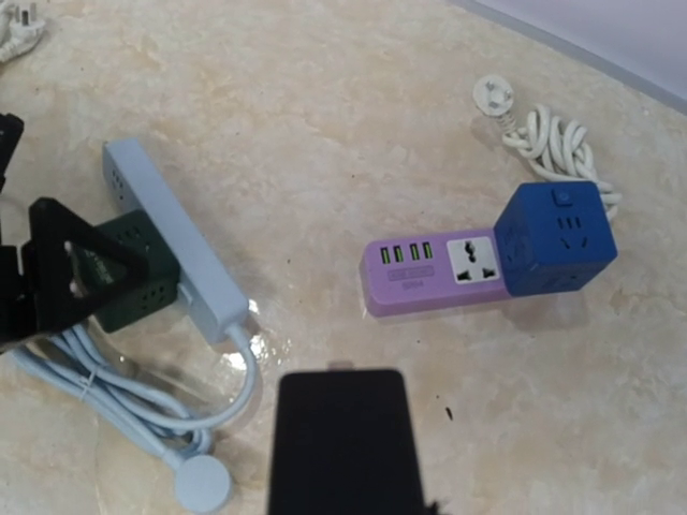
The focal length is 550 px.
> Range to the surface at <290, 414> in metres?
Around 0.098 m
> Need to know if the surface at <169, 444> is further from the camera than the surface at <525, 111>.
No
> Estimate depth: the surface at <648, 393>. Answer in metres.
Around 0.387 m
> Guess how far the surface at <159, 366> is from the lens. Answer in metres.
Around 0.377 m
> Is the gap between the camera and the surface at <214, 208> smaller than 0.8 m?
Yes
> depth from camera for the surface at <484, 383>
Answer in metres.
Around 0.385 m
